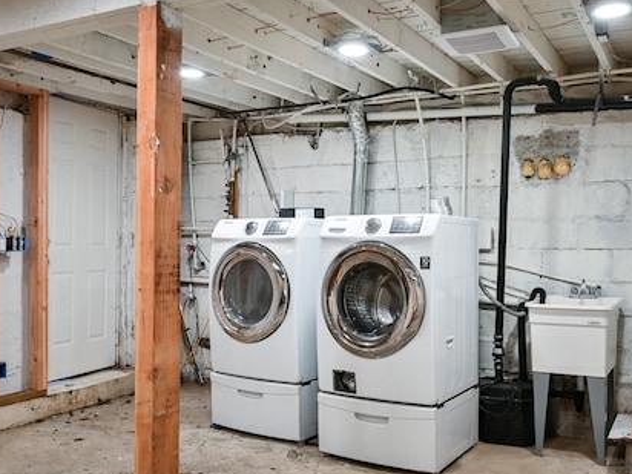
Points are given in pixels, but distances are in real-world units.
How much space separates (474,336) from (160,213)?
2.44m

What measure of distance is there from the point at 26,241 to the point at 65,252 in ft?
1.40

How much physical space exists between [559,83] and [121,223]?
3628 mm

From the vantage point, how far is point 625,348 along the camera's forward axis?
13.8ft

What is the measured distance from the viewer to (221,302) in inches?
174

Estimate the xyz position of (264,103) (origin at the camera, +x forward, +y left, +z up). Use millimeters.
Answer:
(5437, 421, 1093)

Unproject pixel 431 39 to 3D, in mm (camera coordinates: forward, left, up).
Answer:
(3923, -686, 1170)

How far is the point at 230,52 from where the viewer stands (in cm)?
401

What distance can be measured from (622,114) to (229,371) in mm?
3047

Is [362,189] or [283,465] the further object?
[362,189]

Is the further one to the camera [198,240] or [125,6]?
[198,240]

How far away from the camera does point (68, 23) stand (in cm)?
274

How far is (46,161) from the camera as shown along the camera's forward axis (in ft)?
15.6

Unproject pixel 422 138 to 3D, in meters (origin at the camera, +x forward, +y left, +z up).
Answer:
(4.83, -0.78, 0.72)

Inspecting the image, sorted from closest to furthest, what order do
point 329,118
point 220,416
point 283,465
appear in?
point 283,465
point 220,416
point 329,118

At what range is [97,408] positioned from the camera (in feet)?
16.3

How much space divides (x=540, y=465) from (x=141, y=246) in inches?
105

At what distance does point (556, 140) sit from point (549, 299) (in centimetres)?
107

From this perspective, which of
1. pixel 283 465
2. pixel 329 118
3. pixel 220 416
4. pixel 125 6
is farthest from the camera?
pixel 329 118

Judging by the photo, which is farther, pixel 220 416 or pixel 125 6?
pixel 220 416

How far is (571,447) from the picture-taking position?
4082 mm

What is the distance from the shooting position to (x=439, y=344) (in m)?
3.58

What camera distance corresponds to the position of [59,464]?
12.3 feet
